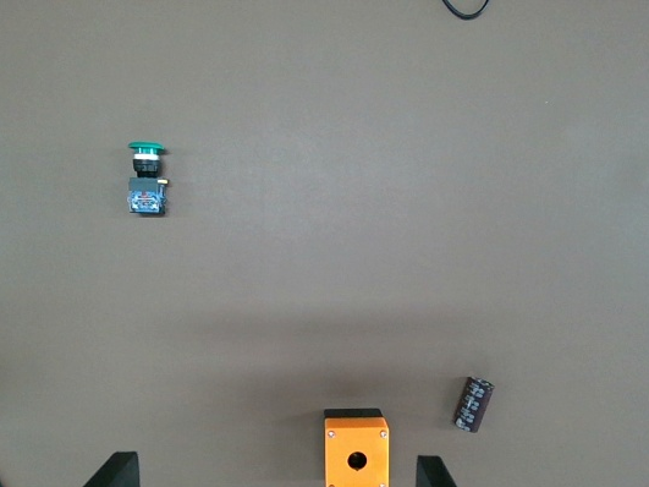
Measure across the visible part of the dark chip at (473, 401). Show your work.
True size ≈ 6.6 cm
Edge pixels: (463, 430), (482, 380)
Size in the image = sqrt((482 - 463)^2 + (430 - 380)^2) = 53 px
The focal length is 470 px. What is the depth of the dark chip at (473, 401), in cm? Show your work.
Distance = focal length * true size / size in the image = 470 * 6.6 / 53 = 58.5 cm
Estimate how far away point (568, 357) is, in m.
0.59
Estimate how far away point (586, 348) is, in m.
0.59
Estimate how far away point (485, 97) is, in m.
0.55
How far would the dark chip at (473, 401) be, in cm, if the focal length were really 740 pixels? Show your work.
Distance = focal length * true size / size in the image = 740 * 6.6 / 53 = 92.2 cm
